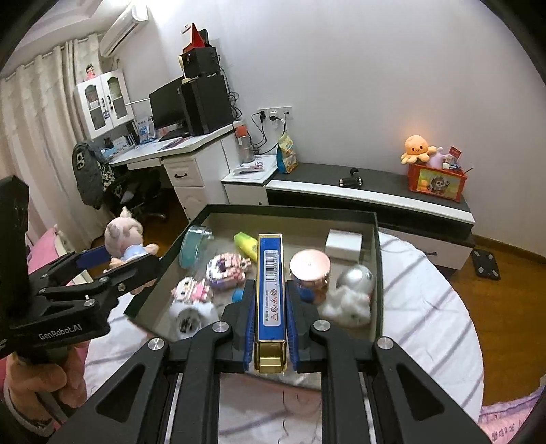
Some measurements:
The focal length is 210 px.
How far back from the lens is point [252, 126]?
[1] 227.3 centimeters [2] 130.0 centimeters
[2]
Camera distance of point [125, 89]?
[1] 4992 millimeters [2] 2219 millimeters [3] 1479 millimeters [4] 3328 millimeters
[3]
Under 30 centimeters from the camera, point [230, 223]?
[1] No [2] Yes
[1]
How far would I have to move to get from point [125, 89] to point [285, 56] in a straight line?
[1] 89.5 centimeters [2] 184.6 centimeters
[2]
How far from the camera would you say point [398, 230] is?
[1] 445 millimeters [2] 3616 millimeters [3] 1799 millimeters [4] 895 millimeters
[4]
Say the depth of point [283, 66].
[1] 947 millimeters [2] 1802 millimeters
[1]
